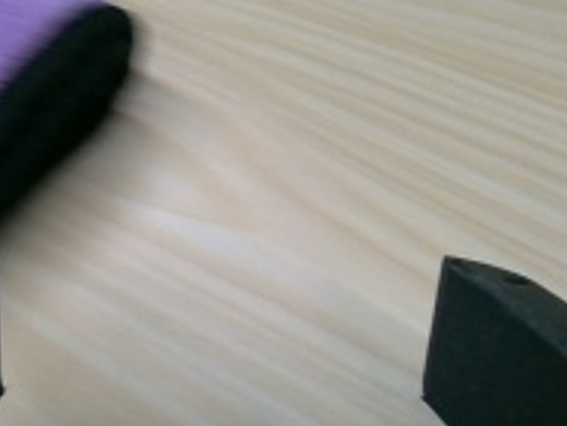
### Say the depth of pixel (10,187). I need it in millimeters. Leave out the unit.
139

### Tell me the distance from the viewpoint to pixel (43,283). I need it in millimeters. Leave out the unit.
139

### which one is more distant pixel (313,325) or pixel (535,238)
pixel (535,238)

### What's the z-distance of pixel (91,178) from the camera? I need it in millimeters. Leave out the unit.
159

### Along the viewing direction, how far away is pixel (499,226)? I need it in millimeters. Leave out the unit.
167

